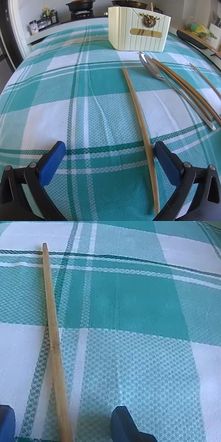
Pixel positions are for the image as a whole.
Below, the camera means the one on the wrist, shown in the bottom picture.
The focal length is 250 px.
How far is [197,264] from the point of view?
25.1 cm

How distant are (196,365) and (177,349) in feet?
0.055

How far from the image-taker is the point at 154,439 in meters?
0.090

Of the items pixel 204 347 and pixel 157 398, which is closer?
pixel 157 398

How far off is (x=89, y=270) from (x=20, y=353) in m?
0.102

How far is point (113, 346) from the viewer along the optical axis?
15.7 centimetres

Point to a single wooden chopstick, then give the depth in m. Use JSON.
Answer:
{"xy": [56, 341], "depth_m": 0.151}

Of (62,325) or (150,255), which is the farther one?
(150,255)

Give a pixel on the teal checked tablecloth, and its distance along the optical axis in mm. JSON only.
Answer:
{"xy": [147, 309], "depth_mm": 187}

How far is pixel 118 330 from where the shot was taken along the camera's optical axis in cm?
16.8

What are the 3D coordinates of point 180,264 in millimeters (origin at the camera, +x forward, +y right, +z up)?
(243, 73, 68)

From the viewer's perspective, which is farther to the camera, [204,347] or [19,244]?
[19,244]

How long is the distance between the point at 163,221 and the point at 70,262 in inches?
7.19

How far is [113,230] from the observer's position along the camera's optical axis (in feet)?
0.902

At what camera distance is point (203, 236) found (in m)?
0.315

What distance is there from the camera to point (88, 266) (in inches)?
8.50

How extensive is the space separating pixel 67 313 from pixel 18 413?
3.15 inches

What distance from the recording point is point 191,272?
237 millimetres

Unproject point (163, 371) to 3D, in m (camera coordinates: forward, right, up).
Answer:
(0.150, 0.033, -0.024)
